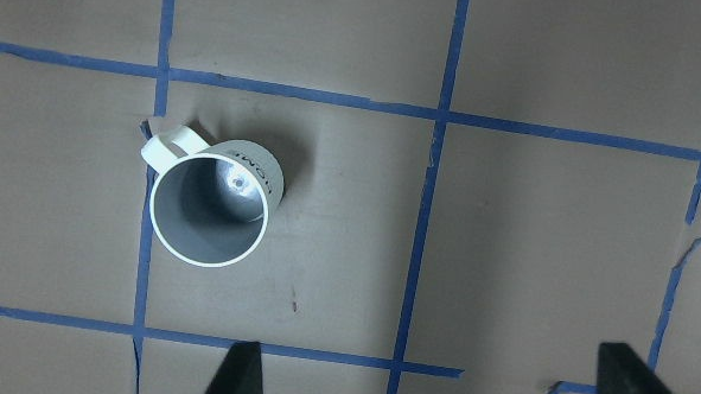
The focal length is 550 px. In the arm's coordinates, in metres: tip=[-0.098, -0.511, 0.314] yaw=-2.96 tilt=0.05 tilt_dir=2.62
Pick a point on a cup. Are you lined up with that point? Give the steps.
Cup: pixel (215, 197)
Spot straight below the gripper: (386, 170)
Gap right in the image ~ -0.151 m
Gap up in the image ~ -0.020 m
Image right, in the arm's axes = (cos(yaw), sin(yaw)) = (cos(-2.96), sin(-2.96)) = (-0.984, -0.181)
Image up, in the arm's axes = (-sin(yaw), cos(yaw)) = (0.181, -0.984)
Move = gap right * image right + gap up * image up = -0.151 * (-0.984, -0.181) + (-0.020) * (0.181, -0.984) = (0.145, 0.047) m
Target = tip + move = (-0.098, -0.511) + (0.145, 0.047) = (0.047, -0.464) m
Distance to move = sqrt(0.145**2 + 0.047**2) = 0.152 m
Lined up (within 0.02 m)? 0.152 >= 0.02, so no
